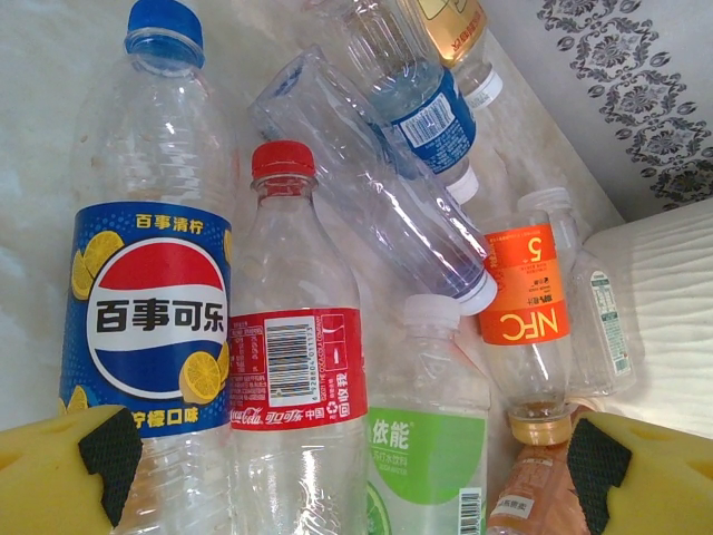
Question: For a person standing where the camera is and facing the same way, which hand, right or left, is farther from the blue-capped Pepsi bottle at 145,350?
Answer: right

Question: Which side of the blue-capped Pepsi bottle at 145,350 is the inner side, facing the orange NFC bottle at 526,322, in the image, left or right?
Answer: right

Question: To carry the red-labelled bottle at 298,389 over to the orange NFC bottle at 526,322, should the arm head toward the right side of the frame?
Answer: yes

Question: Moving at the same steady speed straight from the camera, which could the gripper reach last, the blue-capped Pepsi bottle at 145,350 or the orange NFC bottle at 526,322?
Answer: the orange NFC bottle

